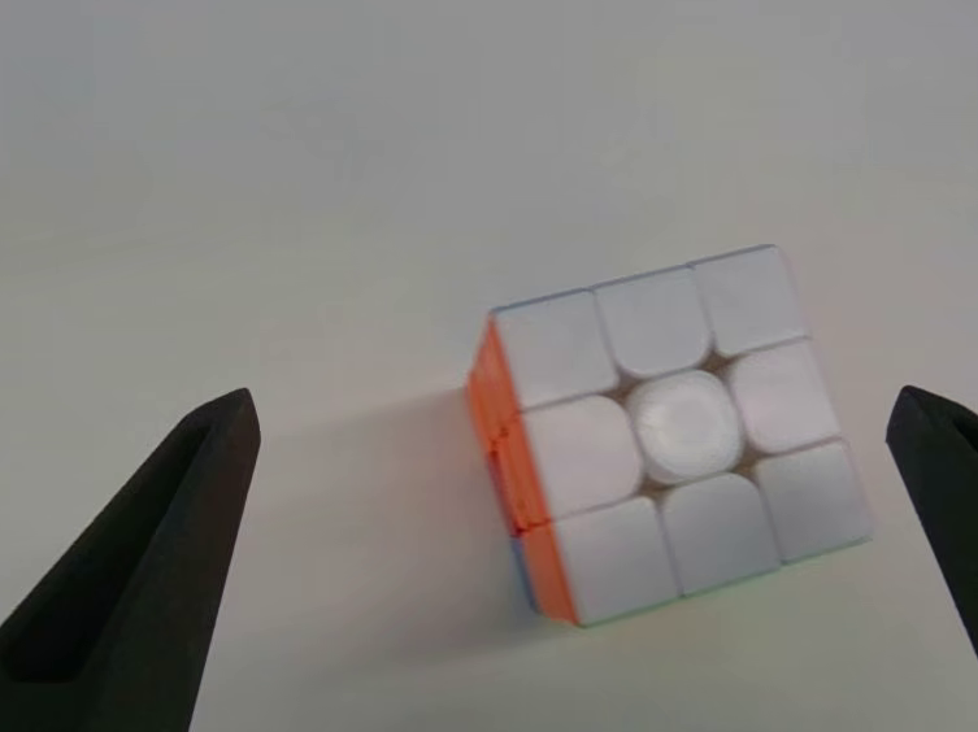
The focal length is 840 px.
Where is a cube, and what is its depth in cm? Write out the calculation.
Pixel: (650, 404)
Edge pixels: (610, 281), (709, 588)
Apparent size = sqrt((709 - 610)**2 + (588 - 281)**2) = 323 px
Physical size ~ 5.5 cm
Distance from the camera = focal length * physical size / apparent size = 840 * 5.5 / 323 = 14.3 cm
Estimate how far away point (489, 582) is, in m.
0.190
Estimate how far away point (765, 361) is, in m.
0.147
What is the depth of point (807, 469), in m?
0.145
